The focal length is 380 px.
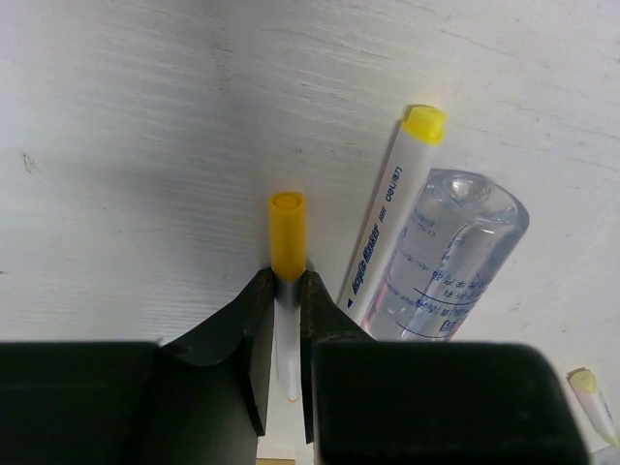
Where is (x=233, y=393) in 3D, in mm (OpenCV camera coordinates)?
(-12, 27, 64)

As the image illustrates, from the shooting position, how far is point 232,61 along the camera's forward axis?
0.323 feet

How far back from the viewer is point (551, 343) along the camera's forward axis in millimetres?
200

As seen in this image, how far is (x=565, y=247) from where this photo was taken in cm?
15.4

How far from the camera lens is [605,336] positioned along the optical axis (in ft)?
0.658

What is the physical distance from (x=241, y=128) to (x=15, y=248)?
0.092 metres

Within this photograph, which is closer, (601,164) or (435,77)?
(435,77)

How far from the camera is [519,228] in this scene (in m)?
0.111

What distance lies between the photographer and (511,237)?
111 mm

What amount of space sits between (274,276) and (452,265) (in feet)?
0.207

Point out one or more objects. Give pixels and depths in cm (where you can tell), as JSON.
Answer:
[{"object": "yellow cap", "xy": [288, 237], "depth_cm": 12.8}, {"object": "clear tube", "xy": [456, 256]}]

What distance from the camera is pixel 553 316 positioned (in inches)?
7.27

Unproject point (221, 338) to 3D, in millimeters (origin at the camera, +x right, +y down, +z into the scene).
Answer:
(-17, 22, 81)

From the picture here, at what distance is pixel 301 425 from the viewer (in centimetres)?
23.7

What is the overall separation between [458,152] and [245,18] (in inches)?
2.96

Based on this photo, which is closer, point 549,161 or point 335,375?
point 335,375

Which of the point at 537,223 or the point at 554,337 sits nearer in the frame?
the point at 537,223

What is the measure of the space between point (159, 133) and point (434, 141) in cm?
7.8
